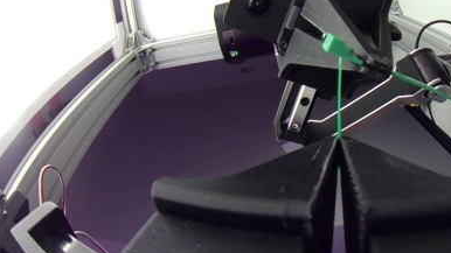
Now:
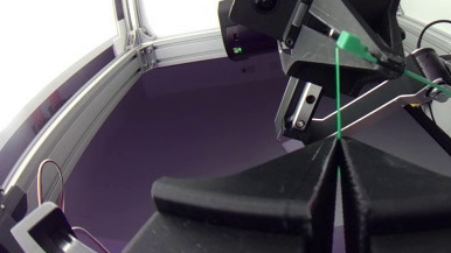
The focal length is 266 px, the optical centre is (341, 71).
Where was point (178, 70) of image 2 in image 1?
[177, 71]
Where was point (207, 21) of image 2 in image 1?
[205, 23]
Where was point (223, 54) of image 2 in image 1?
[221, 56]
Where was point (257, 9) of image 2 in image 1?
[251, 13]
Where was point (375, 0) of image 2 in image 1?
[366, 2]
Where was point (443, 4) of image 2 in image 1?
[441, 3]
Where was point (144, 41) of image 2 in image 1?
[143, 43]
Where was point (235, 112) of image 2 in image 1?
[235, 113]
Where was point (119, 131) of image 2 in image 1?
[119, 133]
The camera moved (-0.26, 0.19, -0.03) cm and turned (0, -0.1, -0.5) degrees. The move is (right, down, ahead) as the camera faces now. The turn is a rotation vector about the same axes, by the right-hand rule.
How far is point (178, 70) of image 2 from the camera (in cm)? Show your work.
Same point in image 1: (177, 71)
Lens distortion: too large to triangulate
Estimated depth: about 266.3 cm
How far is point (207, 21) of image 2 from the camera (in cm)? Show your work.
Same point in image 1: (205, 23)
Lens distortion: too large to triangulate
Estimated depth: about 65.7 cm
